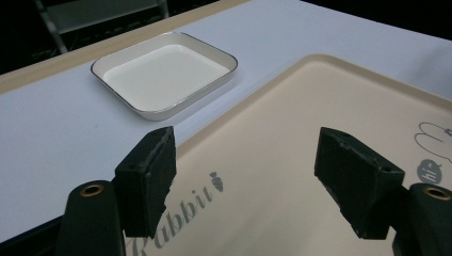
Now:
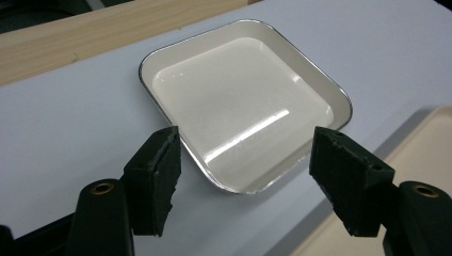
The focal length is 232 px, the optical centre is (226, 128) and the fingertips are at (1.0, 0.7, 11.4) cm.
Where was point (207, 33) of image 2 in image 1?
[139, 44]
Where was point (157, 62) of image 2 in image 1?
[105, 65]
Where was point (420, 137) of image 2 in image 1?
[294, 75]
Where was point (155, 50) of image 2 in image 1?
[102, 57]
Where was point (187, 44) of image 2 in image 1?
[125, 51]
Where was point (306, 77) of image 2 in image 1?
[210, 56]
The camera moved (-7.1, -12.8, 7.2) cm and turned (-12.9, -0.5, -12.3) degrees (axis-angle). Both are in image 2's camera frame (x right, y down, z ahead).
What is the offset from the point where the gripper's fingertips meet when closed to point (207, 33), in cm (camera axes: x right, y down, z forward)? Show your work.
Same point in image 1: (139, 44)
Lens distortion: small
Corrected for the turn = (139, 44) rotated by (12.9, 0.5, 12.3) degrees = (159, -40)
Shift in y = -40 − 33 = -73 px
Pixels from centre = -40 − 128 = -168 px
Depth = (focal length × move down − pixels from centre × move ahead) ÷ shift = (232 × (-12.8) − (-168) × 7.2) ÷ (-73) = (-2969.6 − (-1209.6)) ÷ (-73) = -1760 ÷ (-73) = 24.1 cm
Right of the camera = (x − centre x) × depth ÷ focal length = (207 − 226) × 24.1 ÷ 232 = -2.0 cm
Down from the camera = (y − centre y) × depth ÷ focal length = (33 − 128) × 24.1 ÷ 232 = -9.9 cm
From the fingertips = (right, down, depth) − fingertips = (-2.0, -9.9, 24.1) − (1.0, 0.7, 11.4) = (-3.0, -10.6, 12.7) cm
Between the fingers? no
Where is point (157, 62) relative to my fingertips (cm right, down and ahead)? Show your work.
Same point in image 1: (105, 65)
Lens distortion: small
Corrected for the turn = (105, 65) rotated by (12.9, 0.5, 12.3) degrees = (119, -23)
Shift in y = -23 − 62 = -85 px
Pixels from centre = -23 − 128 = -151 px
Depth = (focal length × move down − pixels from centre × move ahead) ÷ shift = (232 × (-12.8) − (-151) × 7.2) ÷ (-85) = (-2969.6 − (-1087.2)) ÷ (-85) = -1882.4 ÷ (-85) = 22.1 cm
Right of the camera = (x − centre x) × depth ÷ focal length = (157 − 226) × 22.1 ÷ 232 = -6.6 cm
Down from the camera = (y − centre y) × depth ÷ focal length = (62 − 128) × 22.1 ÷ 232 = -6.3 cm
From the fingertips = (right, down, depth) − fingertips = (-6.6, -6.3, 22.1) − (1.0, 0.7, 11.4) = (-7.6, -7.0, 10.7) cm
Between the fingers? no
